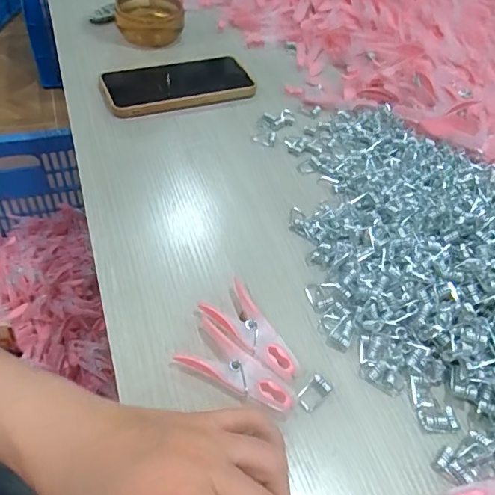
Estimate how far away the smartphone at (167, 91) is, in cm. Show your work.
Opposite edges: (102, 97), (250, 77)
Real span parallel to the image plane ≈ 16.1 cm
Span in pixels = sqrt((250 - 102)^2 + (97 - 77)^2) = 149 px
Focal length ≈ 470 px
Depth = focal length * real span / span in pixels = 470 * 16.1 / 149 = 50.8 cm
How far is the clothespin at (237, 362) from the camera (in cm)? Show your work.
Opposite edges: (200, 331), (292, 394)
Real span parallel to the image plane ≈ 7.1 cm
Span in pixels = sqrt((292 - 200)^2 + (394 - 331)^2) = 112 px
Depth = focal length * real span / span in pixels = 470 * 7.1 / 112 = 29.8 cm
